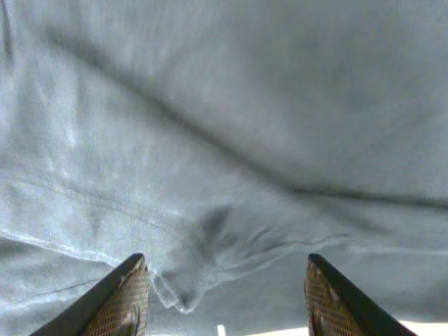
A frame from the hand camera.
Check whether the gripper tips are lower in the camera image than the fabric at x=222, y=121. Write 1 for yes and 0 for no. 1
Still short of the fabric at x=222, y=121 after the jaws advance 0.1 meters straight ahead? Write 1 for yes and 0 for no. 0
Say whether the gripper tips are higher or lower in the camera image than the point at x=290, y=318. higher
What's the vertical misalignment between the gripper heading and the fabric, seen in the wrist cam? up: 0.022 meters
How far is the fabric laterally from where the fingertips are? left: 0.002 meters
